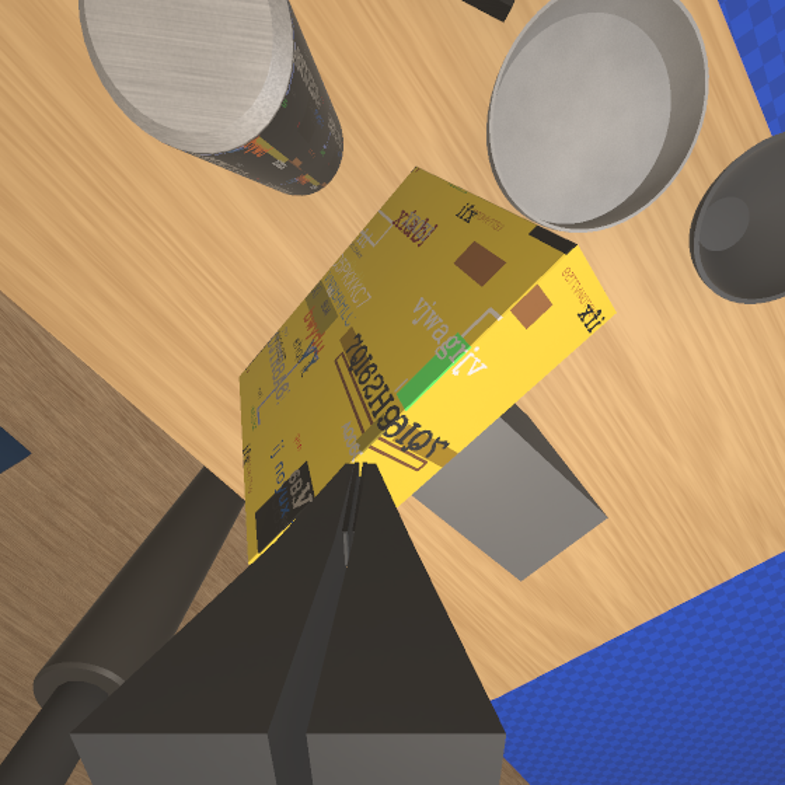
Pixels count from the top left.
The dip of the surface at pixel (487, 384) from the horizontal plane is 24°.
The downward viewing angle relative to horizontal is 69°.
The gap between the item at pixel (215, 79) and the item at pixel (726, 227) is 7.3in.
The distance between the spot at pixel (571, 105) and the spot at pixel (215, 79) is 7.6in.
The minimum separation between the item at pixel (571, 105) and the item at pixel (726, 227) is 0.6in.
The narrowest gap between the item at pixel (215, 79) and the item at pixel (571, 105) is 2.9in.
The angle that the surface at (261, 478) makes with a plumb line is 24°.
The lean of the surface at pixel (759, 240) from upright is 40°.
